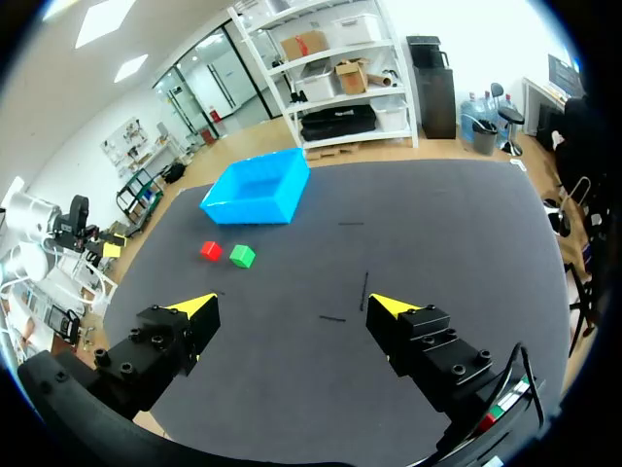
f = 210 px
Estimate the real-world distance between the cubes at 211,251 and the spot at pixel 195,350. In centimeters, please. Straight line: 36.0 cm.
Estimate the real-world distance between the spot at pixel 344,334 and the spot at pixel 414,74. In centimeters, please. Straight line: 198.8 cm.
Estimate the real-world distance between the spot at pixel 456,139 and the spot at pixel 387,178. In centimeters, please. Straight line: 177.9 cm.
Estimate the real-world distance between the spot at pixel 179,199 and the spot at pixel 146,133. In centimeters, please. Straight line: 448.6 cm.
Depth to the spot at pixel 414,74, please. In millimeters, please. Depth: 1207 mm.
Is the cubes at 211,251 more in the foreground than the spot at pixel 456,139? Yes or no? yes
